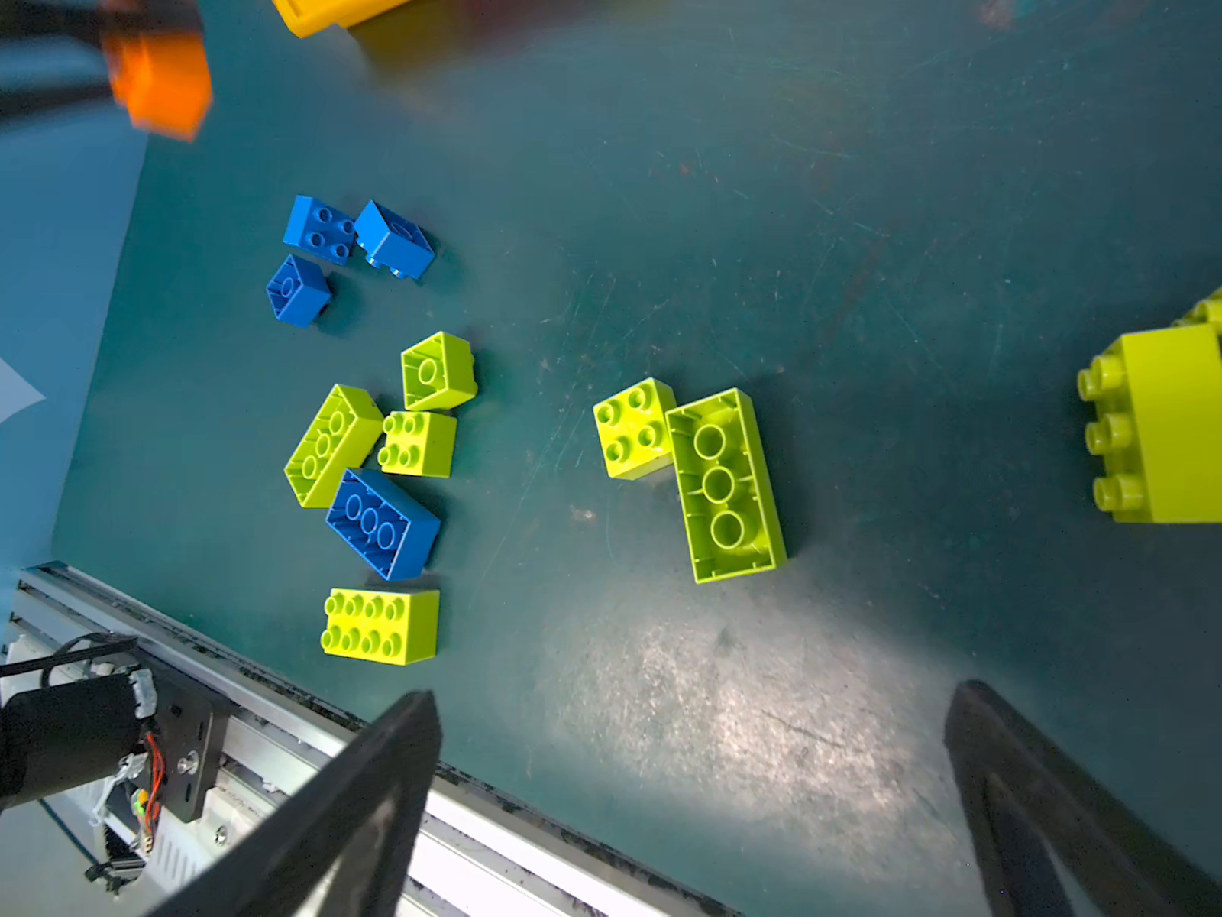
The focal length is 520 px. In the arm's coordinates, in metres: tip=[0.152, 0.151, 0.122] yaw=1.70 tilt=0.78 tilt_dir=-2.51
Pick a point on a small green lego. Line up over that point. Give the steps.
Small green lego: pixel (734, 533)
Where the gripper would land: (797, 624)
Gap right in the picture ≈ -0.019 m
Gap up in the picture ≈ 0.032 m
Picture right, in the arm's axes = (cos(yaw), sin(yaw)) = (cos(1.70), sin(1.70)) = (-0.129, 0.992)
Picture up, in the arm's axes = (-sin(yaw), cos(yaw)) = (-0.992, -0.129)
Move = gap right × picture right + gap up × picture up = -0.019 × (-0.129, 0.992) + 0.032 × (-0.992, -0.129) = (-0.029, -0.023) m
New position = tip + move = (0.152, 0.151) + (-0.029, -0.023) = (0.123, 0.128) m
Length of the move = √((-0.029)² + (-0.023)²) = 0.037 m
Lined up already (within 0.02 m)? 0.037 ≥ 0.02, so no
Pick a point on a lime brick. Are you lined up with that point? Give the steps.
Lime brick: pixel (337, 444)
Where the gripper would land: (797, 624)
Gap right in the picture ≈ -0.259 m
Gap up in the picture ≈ 0.081 m
Picture right, in the arm's axes = (cos(yaw), sin(yaw)) = (cos(1.70), sin(1.70)) = (-0.129, 0.992)
Picture up, in the arm's axes = (-sin(yaw), cos(yaw)) = (-0.992, -0.129)
Move = gap right × picture right + gap up × picture up = -0.259 × (-0.129, 0.992) + 0.081 × (-0.992, -0.129) = (-0.047, -0.267) m
New position = tip + move = (0.152, 0.151) + (-0.047, -0.267) = (0.105, -0.116) m
Length of the move = √((-0.047)² + (-0.267)²) = 0.271 m
Lined up (within 0.02 m)? 0.271 ≥ 0.02, so no
